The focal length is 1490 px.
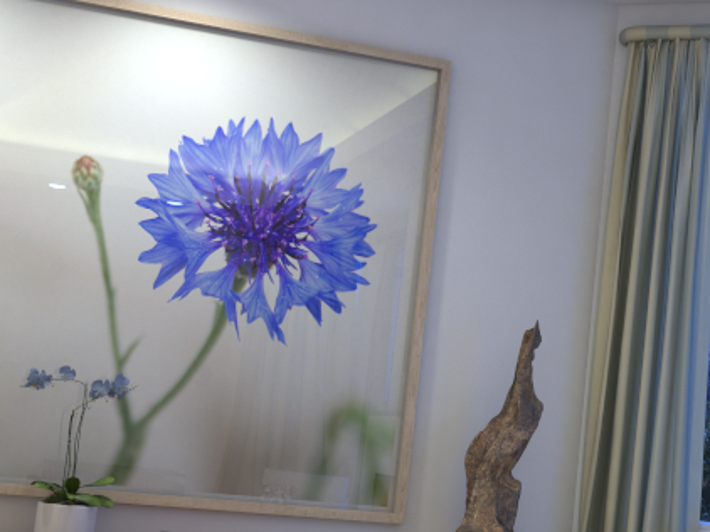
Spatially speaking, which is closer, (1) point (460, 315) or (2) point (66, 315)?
(2) point (66, 315)

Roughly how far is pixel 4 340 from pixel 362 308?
105cm

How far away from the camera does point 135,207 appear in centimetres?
448

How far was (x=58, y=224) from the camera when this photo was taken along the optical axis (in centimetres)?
442

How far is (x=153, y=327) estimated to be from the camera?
14.6 ft

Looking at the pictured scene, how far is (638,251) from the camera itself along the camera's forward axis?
469 cm

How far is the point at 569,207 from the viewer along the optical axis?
4841 mm

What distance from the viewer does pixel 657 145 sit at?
4740 millimetres

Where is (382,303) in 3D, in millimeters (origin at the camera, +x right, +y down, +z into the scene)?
(88, 117, 4646)

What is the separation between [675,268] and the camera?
15.2 feet

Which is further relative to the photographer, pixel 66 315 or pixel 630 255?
pixel 630 255

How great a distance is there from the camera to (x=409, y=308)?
15.3 ft

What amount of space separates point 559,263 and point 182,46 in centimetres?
137

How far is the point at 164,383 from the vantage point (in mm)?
4457

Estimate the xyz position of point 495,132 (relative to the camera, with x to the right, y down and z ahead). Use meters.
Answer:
(0.45, -0.43, 4.80)

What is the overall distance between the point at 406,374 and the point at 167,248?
824 mm

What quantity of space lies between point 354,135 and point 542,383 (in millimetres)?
994

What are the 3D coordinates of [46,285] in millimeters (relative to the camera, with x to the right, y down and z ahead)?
(-877, 54, 4397)

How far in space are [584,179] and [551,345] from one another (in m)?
0.56

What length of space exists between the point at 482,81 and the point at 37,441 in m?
1.76

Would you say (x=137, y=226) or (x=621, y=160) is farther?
(x=621, y=160)
